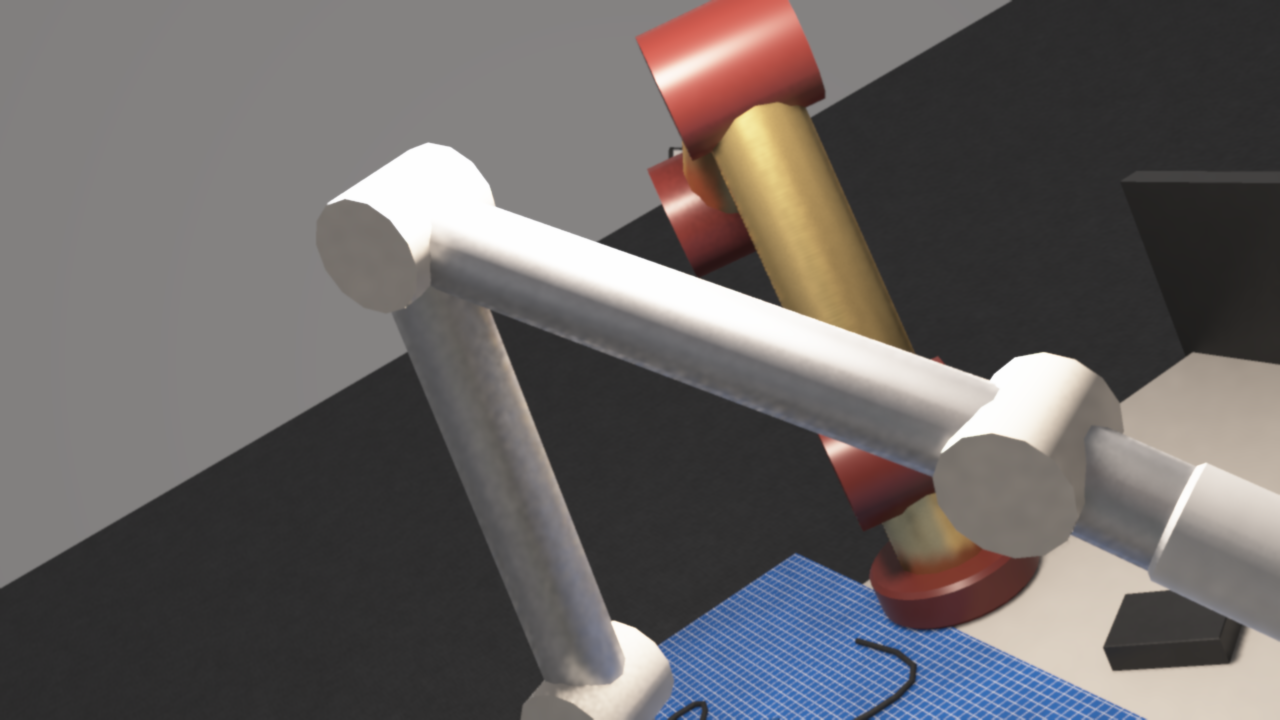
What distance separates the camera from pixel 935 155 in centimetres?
481.1

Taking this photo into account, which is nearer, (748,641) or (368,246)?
(368,246)

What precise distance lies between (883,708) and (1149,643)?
0.661 ft

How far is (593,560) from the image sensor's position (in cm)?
321.6

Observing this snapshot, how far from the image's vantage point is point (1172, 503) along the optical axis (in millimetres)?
706

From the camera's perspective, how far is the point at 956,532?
122.5 centimetres

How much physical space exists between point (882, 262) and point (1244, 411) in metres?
2.806

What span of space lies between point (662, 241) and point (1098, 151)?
64.30 inches

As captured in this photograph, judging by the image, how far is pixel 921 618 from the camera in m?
1.229

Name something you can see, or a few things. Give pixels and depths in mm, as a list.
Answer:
- box (1168, 633): 1061 mm

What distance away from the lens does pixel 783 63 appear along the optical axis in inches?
44.79

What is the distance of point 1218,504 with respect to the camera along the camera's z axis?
2.294 ft

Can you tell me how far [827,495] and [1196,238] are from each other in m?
1.674

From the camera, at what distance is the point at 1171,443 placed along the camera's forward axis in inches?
52.45

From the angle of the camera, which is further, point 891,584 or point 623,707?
point 891,584

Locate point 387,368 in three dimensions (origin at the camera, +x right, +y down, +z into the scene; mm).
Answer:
(-856, 29, 5435)

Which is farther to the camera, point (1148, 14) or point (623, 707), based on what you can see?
point (1148, 14)

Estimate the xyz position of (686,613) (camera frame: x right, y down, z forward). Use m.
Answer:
(0.082, 0.447, 2.827)
